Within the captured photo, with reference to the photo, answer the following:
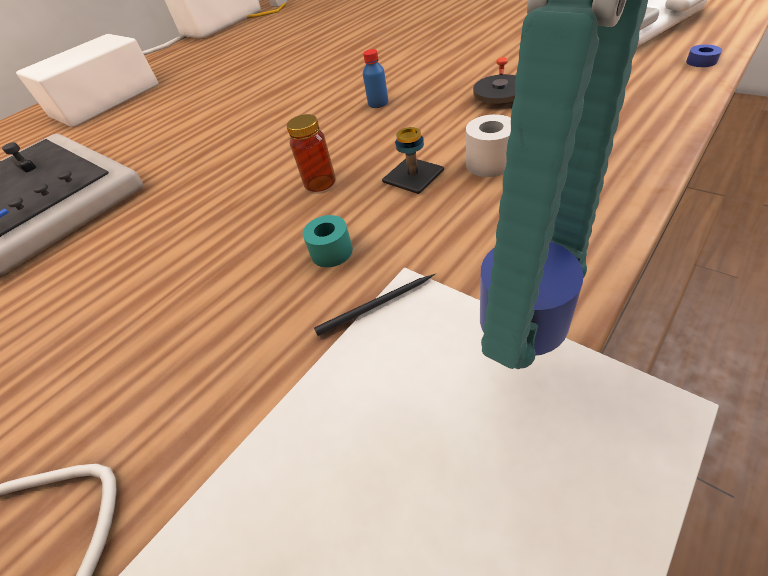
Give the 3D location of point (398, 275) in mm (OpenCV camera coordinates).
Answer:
(22, -19, 655)

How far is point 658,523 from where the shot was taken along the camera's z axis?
1.296 ft

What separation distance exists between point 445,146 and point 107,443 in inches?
30.16

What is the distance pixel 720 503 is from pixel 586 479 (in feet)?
2.986

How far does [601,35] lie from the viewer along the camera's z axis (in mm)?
260

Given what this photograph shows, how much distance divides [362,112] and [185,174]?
43.9cm

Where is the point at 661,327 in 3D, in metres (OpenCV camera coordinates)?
(0.887, 0.126, 1.361)

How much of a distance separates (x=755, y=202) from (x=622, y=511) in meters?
1.835

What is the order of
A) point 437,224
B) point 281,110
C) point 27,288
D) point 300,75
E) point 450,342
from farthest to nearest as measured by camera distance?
1. point 300,75
2. point 281,110
3. point 27,288
4. point 437,224
5. point 450,342

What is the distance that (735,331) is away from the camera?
1.314 meters

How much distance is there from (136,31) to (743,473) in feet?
10.401

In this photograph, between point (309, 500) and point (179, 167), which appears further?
point (179, 167)

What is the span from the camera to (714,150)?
1908 millimetres

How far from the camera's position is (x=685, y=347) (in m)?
1.303

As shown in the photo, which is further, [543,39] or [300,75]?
[300,75]

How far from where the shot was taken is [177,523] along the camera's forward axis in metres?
0.459

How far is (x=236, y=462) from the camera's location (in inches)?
19.46

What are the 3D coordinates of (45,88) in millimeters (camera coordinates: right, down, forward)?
(-920, -542, 1158)

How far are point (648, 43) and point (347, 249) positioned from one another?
0.975 meters

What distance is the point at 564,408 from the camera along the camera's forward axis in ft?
1.574

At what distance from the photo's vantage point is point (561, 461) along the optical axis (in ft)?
1.454

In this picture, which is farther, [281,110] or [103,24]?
[103,24]

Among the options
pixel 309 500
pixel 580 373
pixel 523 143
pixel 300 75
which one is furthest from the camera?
pixel 300 75
